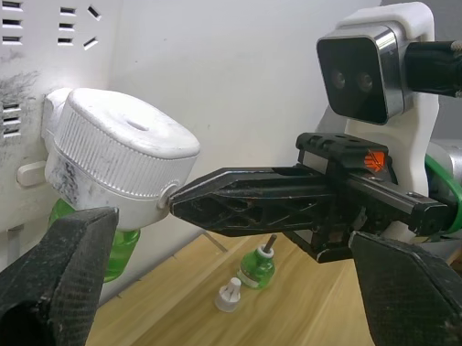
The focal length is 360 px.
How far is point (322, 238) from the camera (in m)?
0.172
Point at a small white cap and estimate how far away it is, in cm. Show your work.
Position in the image: (229, 295)
Opposite edges: (222, 310), (237, 278)
Span in the image = √((237 − 222)² + (310 − 278)²) = 35 px
Physical span ≈ 4.0 cm
Depth = focal length × physical span / span in the image = 360 × 4.0 / 35 = 41.1 cm
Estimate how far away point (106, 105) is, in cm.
14.7
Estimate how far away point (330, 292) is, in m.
0.464
